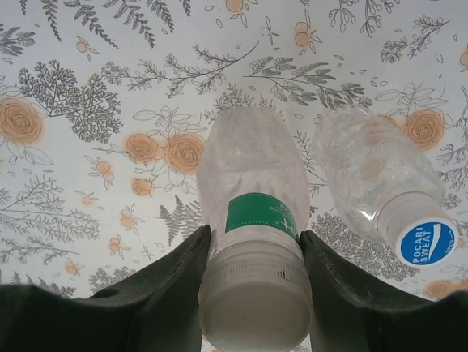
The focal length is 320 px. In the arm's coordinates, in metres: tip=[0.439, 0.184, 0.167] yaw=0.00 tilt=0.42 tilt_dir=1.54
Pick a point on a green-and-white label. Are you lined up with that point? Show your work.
Green-and-white label: at (260, 212)
Where the gripper would land: (256, 234)
Gap right in the image ≈ 0.002 m
Gap up in the image ≈ 0.017 m
Image right, in the arm's axes = (cos(yaw), sin(yaw)) = (cos(0.00), sin(0.00)) = (1.000, 0.000)
Image up, in the arm's axes = (-sin(yaw), cos(yaw)) = (0.000, 1.000)
Move = gap right · image right + gap up · image up = 0.002 · (1.000, 0.000) + 0.017 · (0.000, 1.000) = (0.002, 0.017) m
Target = tip + move = (0.439, 0.184) + (0.002, 0.017) = (0.441, 0.201) m
Length of the move = √(0.002² + 0.017²) = 0.017 m
Lined up (within 0.02 m)? 0.017 < 0.02, so yes
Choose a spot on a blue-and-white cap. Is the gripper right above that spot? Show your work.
Blue-and-white cap: at (427, 243)
Where the gripper would land: (256, 234)
Gap right in the image ≈ 0.079 m
Gap up in the image ≈ -0.002 m
Image right, in the arm's axes = (cos(yaw), sin(yaw)) = (cos(0.00), sin(0.00)) = (1.000, 0.000)
Image up, in the arm's axes = (-sin(yaw), cos(yaw)) = (0.000, 1.000)
Move = gap right · image right + gap up · image up = 0.079 · (1.000, 0.000) + (-0.002) · (0.000, 1.000) = (0.079, -0.002) m
Target = tip + move = (0.439, 0.184) + (0.079, -0.002) = (0.518, 0.182) m
Length of the move = √(0.079² + (-0.002)²) = 0.079 m
Lined up (within 0.02 m)? 0.079 ≥ 0.02, so no
